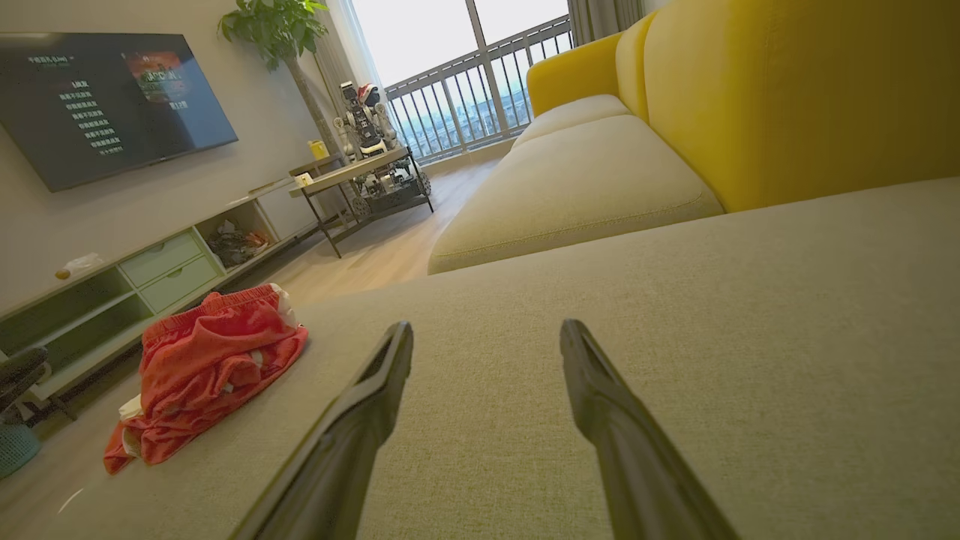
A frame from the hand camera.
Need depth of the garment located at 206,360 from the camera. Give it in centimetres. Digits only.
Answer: 36.9
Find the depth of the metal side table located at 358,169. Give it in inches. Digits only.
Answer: 83.1
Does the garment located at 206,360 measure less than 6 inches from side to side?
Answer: yes
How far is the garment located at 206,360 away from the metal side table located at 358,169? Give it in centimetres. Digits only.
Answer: 196.5
